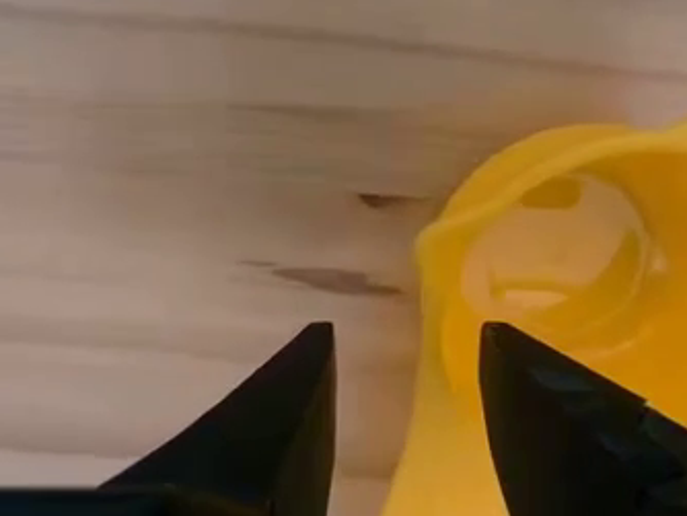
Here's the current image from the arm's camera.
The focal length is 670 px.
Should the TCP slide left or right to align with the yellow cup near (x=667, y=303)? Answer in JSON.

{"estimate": "right"}

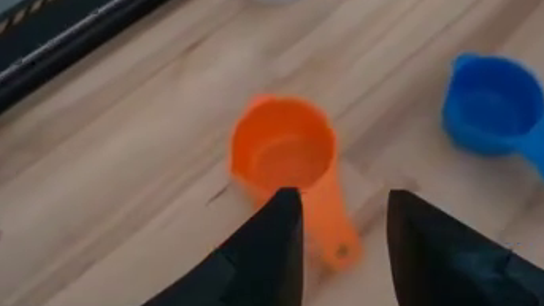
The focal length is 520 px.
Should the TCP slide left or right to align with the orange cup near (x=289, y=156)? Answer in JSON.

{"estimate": "left"}

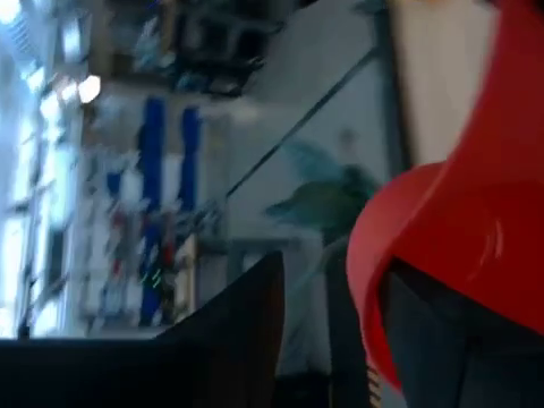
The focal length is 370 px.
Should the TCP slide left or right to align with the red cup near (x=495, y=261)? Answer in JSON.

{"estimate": "right"}

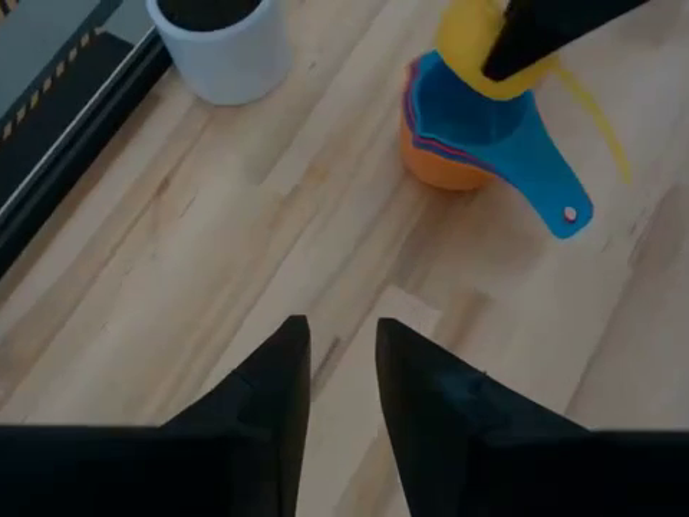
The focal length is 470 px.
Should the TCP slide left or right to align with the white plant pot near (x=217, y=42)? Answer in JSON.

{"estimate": "left"}

